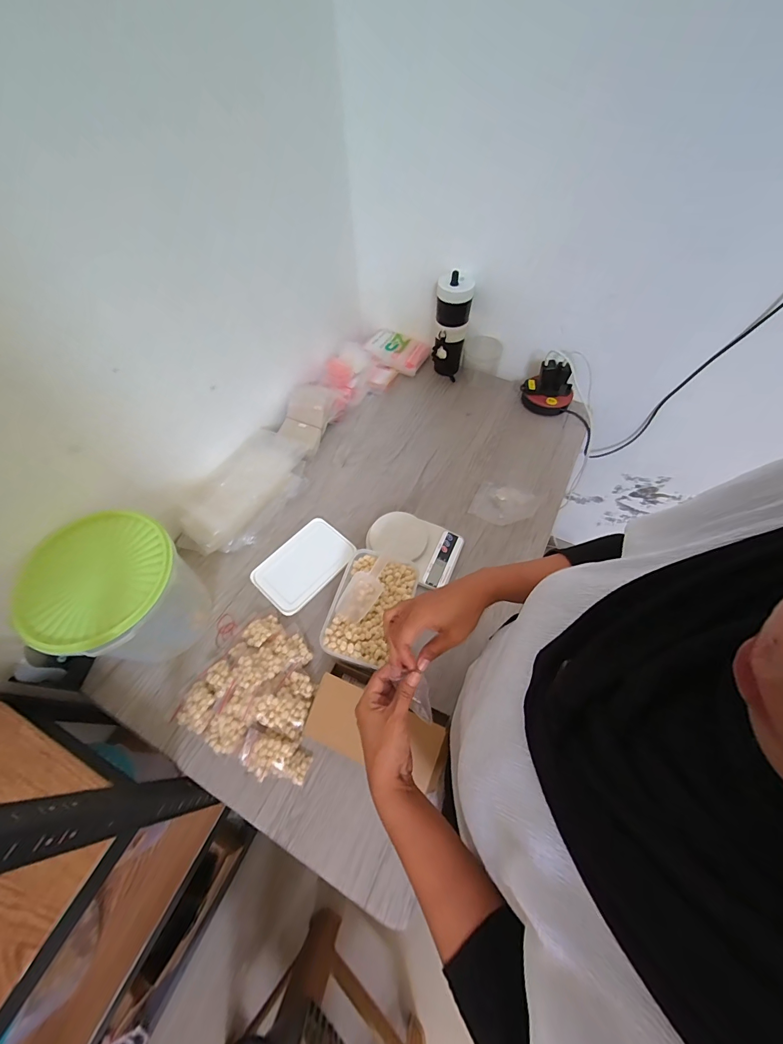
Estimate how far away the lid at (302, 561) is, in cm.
74.9
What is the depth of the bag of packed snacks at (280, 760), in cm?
56.7
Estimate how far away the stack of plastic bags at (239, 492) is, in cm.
79.1
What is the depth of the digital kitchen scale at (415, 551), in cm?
74.5
